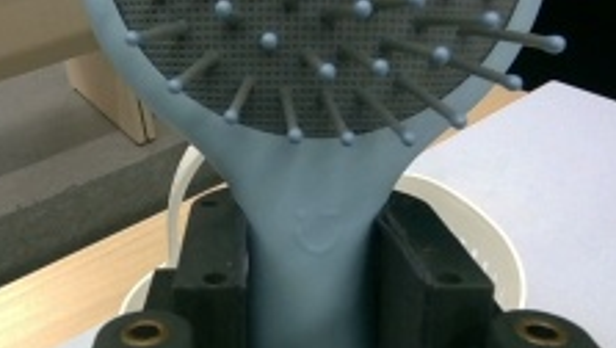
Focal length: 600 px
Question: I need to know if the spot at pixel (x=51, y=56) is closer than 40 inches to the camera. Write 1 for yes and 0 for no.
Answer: 0

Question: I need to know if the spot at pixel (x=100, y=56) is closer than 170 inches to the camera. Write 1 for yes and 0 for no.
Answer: 1

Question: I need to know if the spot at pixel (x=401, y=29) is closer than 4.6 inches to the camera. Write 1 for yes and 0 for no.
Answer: 1

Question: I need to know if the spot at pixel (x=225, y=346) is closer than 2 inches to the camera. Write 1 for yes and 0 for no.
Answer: 0

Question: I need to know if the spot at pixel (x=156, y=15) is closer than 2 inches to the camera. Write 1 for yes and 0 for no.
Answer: 0

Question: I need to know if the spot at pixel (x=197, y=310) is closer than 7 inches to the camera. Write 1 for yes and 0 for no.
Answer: 1

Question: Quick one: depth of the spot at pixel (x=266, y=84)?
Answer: Close to 3.3 inches.

